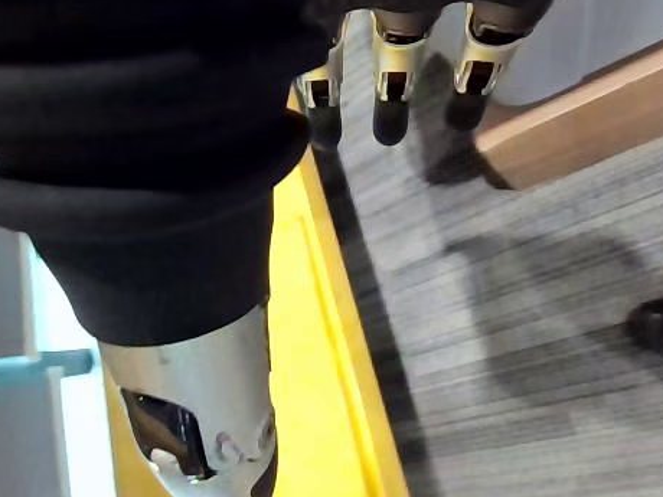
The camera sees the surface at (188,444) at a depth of 8.0 cm.
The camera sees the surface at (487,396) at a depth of 60.1 cm.
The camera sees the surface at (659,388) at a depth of 50.0 cm.
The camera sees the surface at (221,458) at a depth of 8.3 cm.
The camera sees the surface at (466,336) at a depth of 62.4 cm.
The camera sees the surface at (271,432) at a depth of 9.3 cm.
